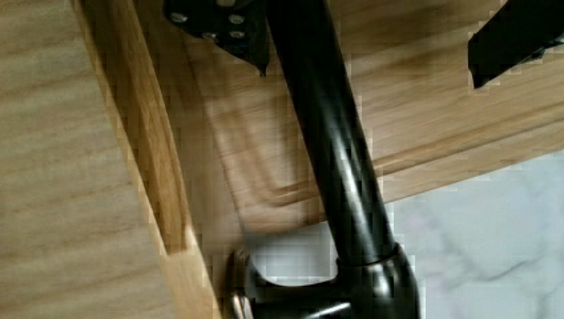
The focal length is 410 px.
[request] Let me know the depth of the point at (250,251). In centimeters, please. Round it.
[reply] 24 cm or so.
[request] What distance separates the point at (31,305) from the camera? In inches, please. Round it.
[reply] I'd estimate 9 in.
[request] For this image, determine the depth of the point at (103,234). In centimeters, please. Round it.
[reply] Close to 23 cm.
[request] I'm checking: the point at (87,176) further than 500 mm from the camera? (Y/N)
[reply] N
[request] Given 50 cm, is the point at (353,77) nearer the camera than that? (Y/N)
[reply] Y
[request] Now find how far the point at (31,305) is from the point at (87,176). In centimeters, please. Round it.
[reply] My estimate is 8 cm.
